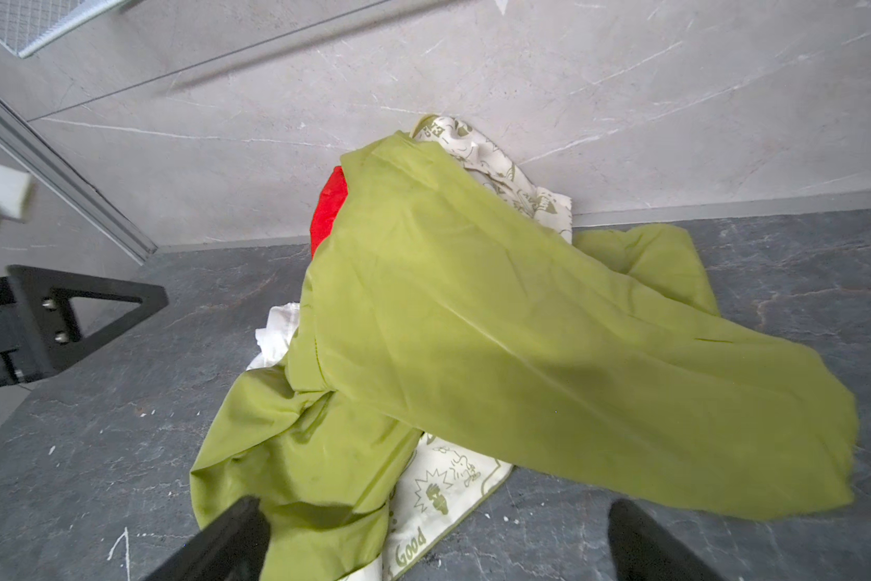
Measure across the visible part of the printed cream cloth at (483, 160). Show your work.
Real span ≈ 17.6 cm
Opposite edges: (423, 119), (571, 221)
Span in pixels = √((571 − 423)² + (221 − 119)²) = 180 px
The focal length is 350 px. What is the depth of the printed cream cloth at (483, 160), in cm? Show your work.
Distance = focal length × real span ÷ span in pixels = 350 × 17.6 ÷ 180 = 34.2 cm
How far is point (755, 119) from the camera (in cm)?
31.8
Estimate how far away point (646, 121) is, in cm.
34.0
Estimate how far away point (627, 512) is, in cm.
8.6
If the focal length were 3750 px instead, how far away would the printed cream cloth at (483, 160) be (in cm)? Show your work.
Distance = focal length × real span ÷ span in pixels = 3750 × 17.6 ÷ 180 = 366.7 cm
